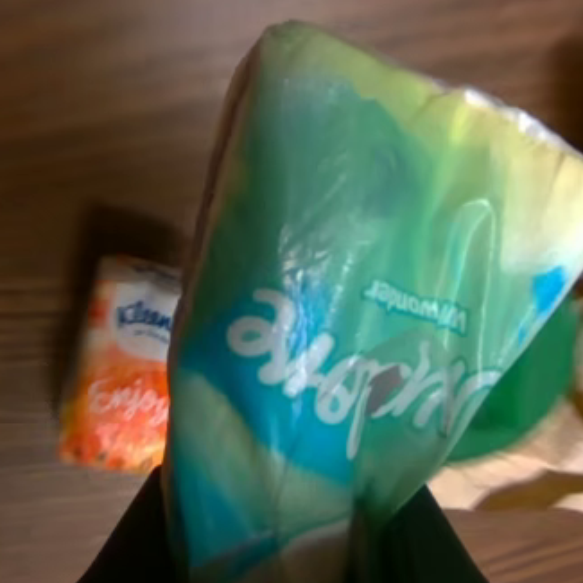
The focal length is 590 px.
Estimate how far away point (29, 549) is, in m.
0.258
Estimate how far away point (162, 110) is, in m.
0.209
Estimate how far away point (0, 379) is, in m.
0.229
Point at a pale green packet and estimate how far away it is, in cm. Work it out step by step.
Pixel: (409, 216)
Edges: (171, 530), (467, 88)
Apparent size = √((467 - 171)² + (530 - 88)²) = 532 px
Actual size ≈ 6.2 cm
Distance = focal length · actual size / apparent size = 590 · 6.2 / 532 = 6.9 cm
